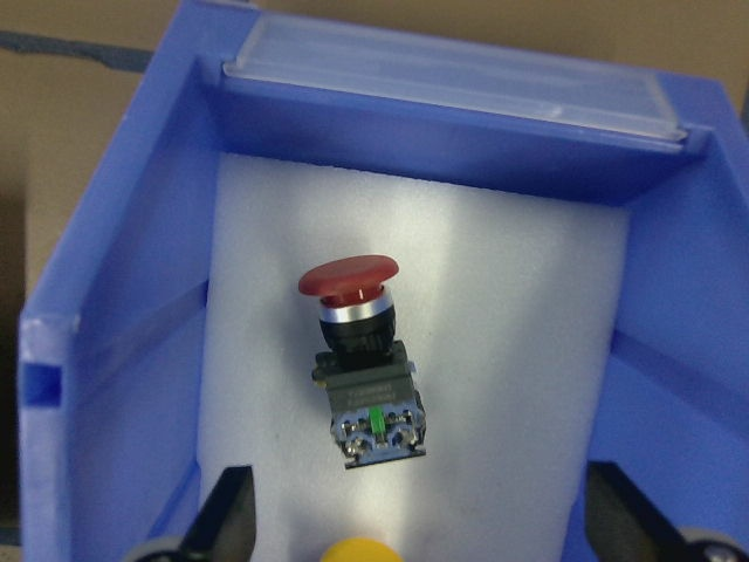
To stop the red-capped button at 346,281 from being pushed sideways into the white foam, which side of the red-capped button at 346,281 should a stopper go on, right or left, as the camera sees it?
right
If you reflected this image in a mirror held along its side edge, would the reflection show the red-capped button at 346,281 to the left or right of the white foam?
right
